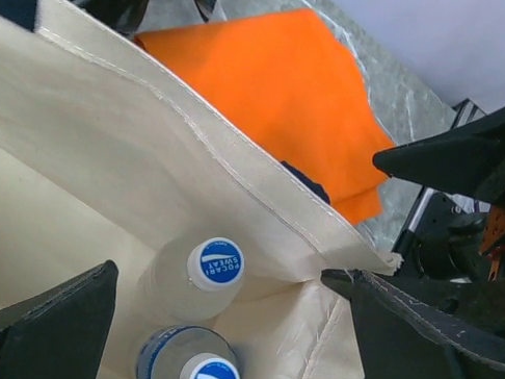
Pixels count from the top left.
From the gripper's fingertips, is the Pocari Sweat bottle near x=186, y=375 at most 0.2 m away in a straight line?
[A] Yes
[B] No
[A]
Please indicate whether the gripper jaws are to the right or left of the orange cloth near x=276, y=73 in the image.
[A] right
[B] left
[B]
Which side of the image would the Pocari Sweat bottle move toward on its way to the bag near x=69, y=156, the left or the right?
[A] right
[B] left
[B]
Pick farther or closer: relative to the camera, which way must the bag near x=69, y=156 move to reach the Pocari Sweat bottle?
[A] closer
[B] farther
[A]
